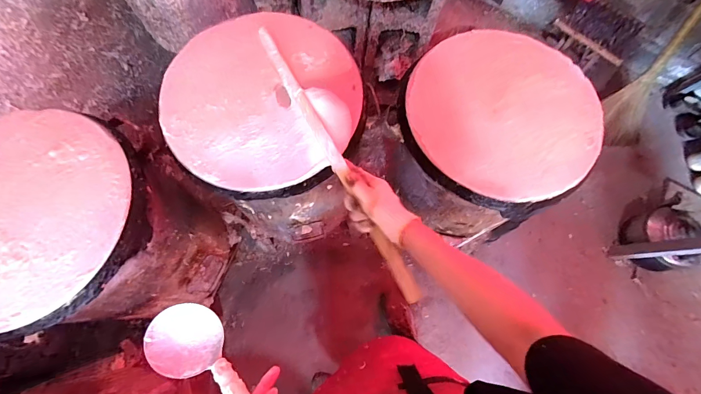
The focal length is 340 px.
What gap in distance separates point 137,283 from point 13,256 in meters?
0.185

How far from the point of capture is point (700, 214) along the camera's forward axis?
4.446 feet

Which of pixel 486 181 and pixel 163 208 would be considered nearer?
pixel 486 181

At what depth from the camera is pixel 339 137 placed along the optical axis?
59.4 cm

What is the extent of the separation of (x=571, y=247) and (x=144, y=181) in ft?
5.194

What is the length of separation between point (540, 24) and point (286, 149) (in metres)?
1.839

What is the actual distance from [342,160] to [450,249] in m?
0.233

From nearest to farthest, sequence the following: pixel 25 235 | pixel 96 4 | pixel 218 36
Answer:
pixel 25 235, pixel 218 36, pixel 96 4

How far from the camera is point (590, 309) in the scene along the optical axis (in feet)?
4.558

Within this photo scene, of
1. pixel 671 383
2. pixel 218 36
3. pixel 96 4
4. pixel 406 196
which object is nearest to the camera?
pixel 218 36

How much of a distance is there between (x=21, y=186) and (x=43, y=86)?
717mm

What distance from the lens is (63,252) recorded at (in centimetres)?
54.5

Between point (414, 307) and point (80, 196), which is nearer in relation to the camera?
point (80, 196)

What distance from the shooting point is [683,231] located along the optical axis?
1.290m

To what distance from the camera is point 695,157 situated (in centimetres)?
160.2

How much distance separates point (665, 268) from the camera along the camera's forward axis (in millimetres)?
1403

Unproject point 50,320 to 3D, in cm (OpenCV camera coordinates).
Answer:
(-47.5, 19.5, 53.7)

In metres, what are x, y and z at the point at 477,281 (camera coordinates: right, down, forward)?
(0.157, 0.105, 0.420)

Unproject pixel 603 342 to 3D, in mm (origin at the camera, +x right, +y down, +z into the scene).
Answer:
(1012, 582, 1358)

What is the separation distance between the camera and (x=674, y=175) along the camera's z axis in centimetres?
159.8

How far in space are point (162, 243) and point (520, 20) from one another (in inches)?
79.67

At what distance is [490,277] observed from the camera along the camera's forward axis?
1.359 feet

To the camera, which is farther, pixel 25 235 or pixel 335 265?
pixel 335 265
